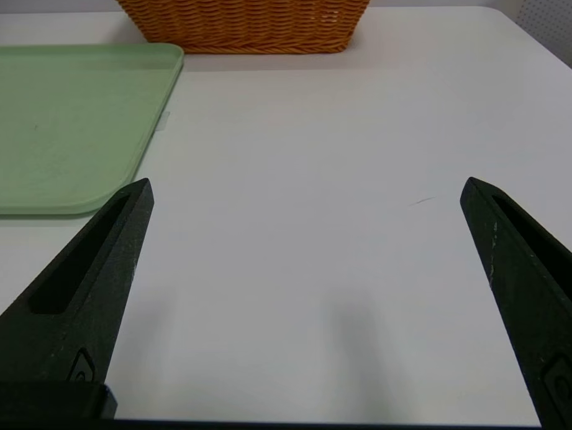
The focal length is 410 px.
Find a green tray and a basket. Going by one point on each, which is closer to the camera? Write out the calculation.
Green tray: at (12, 127), depth ~ 33.7 cm
Basket: at (208, 17), depth ~ 41.5 cm
Comparison: 33.7 < 41.5
Answer: green tray
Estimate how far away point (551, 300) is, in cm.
8.3
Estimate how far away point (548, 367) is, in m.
0.084
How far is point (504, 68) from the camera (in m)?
0.421
